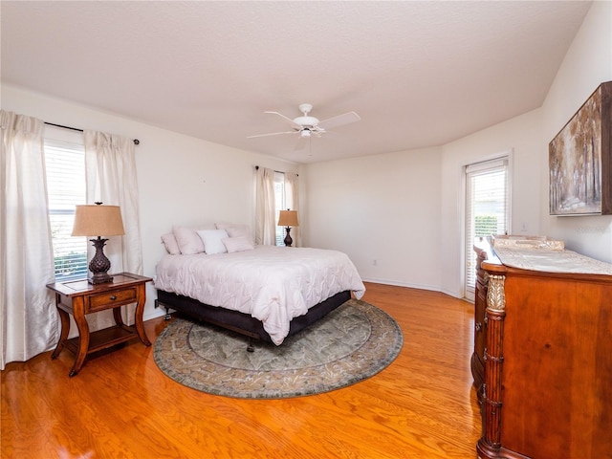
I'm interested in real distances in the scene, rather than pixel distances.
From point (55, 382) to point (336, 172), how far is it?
5038 mm

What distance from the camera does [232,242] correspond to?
3717 mm

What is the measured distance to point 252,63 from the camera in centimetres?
207

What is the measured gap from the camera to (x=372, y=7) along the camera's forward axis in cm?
153

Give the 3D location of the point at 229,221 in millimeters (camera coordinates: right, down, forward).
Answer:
(-1278, -137, 4527)

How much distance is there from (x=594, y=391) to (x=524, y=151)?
2.79m

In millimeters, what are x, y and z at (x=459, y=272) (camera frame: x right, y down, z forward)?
(2368, 657, 4156)

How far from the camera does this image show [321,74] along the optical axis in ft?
7.24

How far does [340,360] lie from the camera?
2.41m

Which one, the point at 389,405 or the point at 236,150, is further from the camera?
the point at 236,150

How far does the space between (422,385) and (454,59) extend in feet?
8.17

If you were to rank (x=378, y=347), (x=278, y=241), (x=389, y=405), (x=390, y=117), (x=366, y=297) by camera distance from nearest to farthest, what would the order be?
(x=389, y=405) → (x=378, y=347) → (x=390, y=117) → (x=366, y=297) → (x=278, y=241)

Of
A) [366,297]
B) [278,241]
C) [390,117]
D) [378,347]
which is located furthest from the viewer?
[278,241]

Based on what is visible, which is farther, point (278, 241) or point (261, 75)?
point (278, 241)

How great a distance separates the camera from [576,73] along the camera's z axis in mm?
1824

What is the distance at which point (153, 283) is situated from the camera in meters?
3.48

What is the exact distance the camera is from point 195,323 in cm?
327

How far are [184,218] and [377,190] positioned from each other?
345 centimetres

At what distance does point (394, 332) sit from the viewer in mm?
3000

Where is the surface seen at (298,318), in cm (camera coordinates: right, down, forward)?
(-7, 87, 261)

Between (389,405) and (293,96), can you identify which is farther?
(293,96)

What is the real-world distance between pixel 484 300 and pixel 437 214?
3194 millimetres

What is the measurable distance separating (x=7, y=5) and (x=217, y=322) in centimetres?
268
